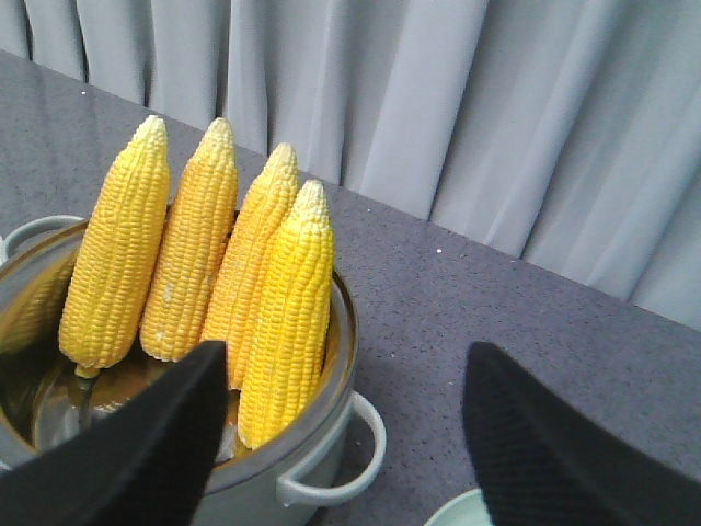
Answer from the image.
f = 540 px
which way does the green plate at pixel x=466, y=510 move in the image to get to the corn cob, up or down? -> Up
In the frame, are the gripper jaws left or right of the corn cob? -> Right
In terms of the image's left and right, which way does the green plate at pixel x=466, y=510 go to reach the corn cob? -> Left
